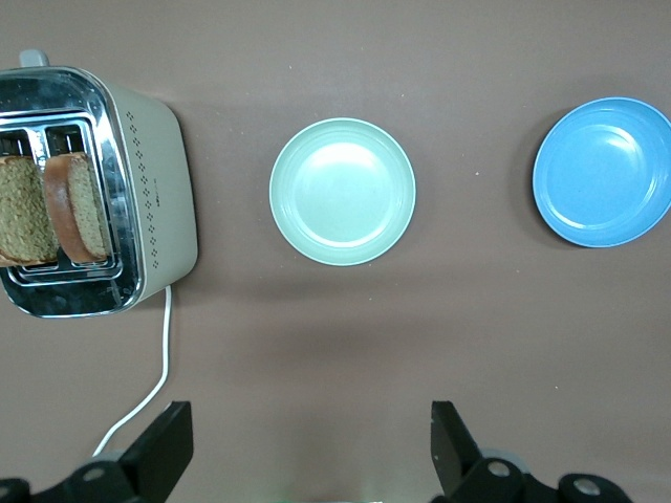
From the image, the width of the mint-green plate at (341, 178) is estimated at one hundred ninety-eight millimetres.
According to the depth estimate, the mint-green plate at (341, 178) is five hundred sixty-seven millimetres from the camera.
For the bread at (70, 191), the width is forty-eight millimetres.
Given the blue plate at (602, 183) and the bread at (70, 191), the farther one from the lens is the blue plate.
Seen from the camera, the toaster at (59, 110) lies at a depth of three hundred eighty-five millimetres.
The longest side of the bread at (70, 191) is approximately ninety-nine millimetres.
